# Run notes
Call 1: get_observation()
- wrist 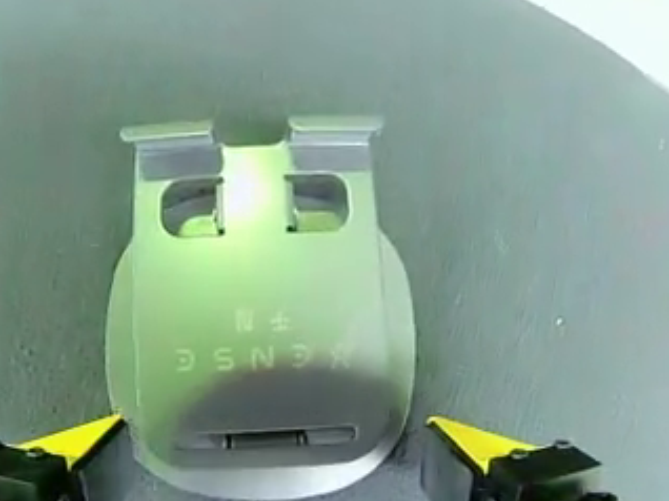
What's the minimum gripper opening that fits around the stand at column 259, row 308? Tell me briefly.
Something like 8 cm.
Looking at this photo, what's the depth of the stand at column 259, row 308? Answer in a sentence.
Its depth is about 10 cm.
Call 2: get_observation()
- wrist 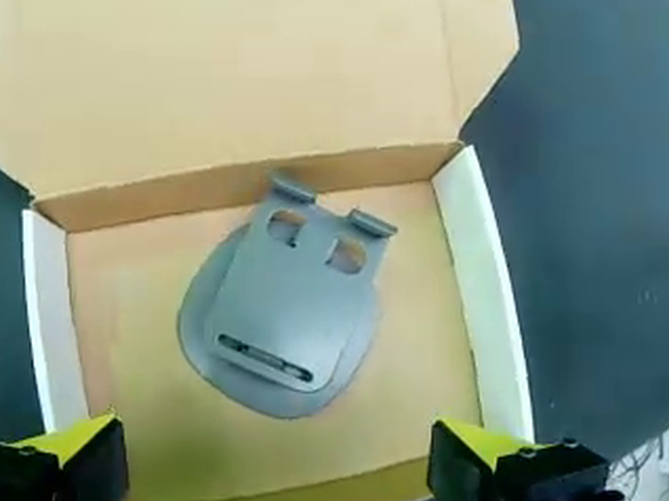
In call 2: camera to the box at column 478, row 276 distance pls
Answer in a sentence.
The depth is 18 cm.
